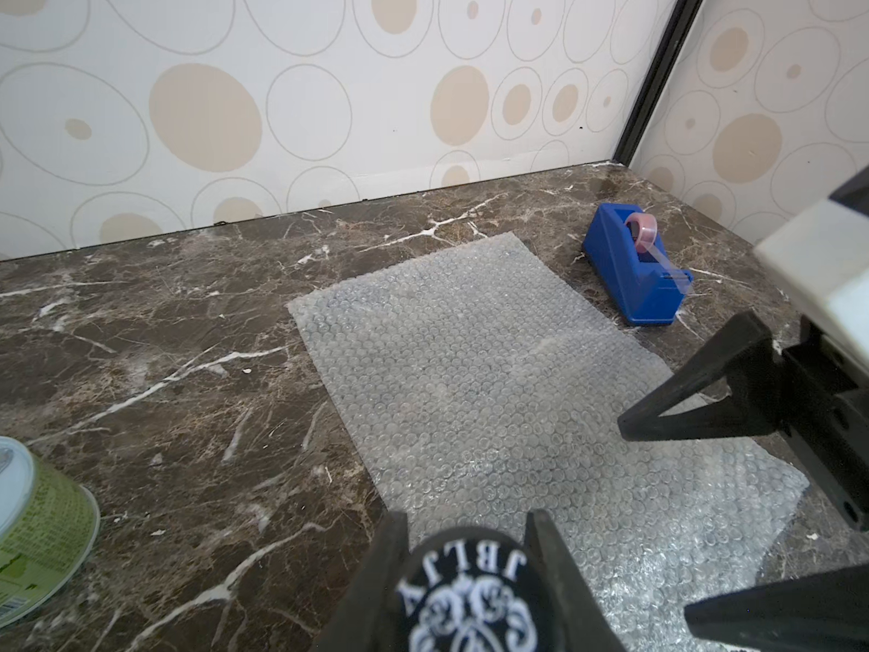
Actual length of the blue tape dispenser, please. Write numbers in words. Sixteen centimetres.
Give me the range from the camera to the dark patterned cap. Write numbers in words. Six centimetres.
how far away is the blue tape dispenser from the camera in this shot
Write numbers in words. Forty-two centimetres.
